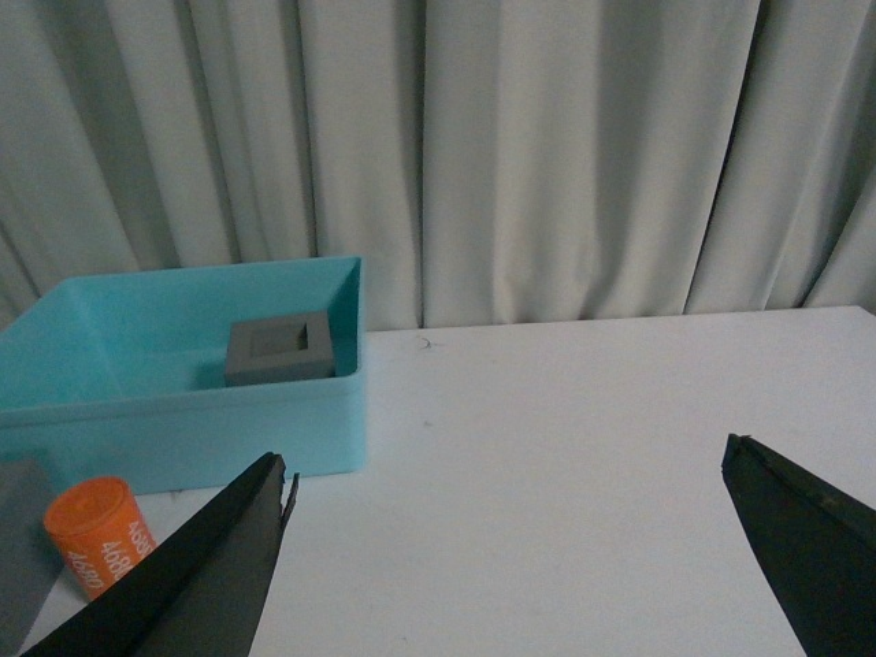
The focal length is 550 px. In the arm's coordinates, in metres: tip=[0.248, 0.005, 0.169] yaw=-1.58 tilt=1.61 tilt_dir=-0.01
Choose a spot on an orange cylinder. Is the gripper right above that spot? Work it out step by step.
Orange cylinder: pixel (92, 535)
Going straight down, the gripper lands: below the picture
Error right in the picture ≈ -0.220 m
Error up in the picture ≈ 0.149 m
Picture right, in the arm's axes = (cos(yaw), sin(yaw)) = (cos(-1.58), sin(-1.58)) = (-0.009, -1.000)
Picture up, in the arm's axes = (-sin(yaw), cos(yaw)) = (1.000, -0.009)
Move = error right × picture right + error up × picture up = -0.220 × (-0.009, -1.000) + 0.149 × (1.000, -0.009) = (0.151, 0.219) m
Goal = tip + move = (0.248, 0.005) + (0.151, 0.219) = (0.399, 0.224) m
Distance to move = √(0.151² + 0.219²) = 0.266 m
Lined up (within 0.02 m)? 0.266 ≥ 0.02, so no
